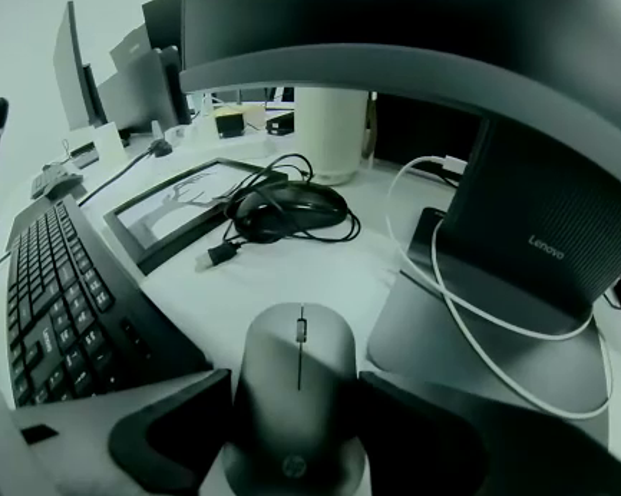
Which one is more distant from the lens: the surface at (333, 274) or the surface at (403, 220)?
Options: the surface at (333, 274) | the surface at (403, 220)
the surface at (403, 220)
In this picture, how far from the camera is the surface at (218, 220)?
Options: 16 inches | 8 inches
8 inches
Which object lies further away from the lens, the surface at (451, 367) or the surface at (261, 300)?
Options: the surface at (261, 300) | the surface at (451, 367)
the surface at (261, 300)
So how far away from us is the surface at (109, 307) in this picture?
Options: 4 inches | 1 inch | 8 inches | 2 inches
4 inches
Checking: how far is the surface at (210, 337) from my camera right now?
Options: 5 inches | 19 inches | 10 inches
5 inches
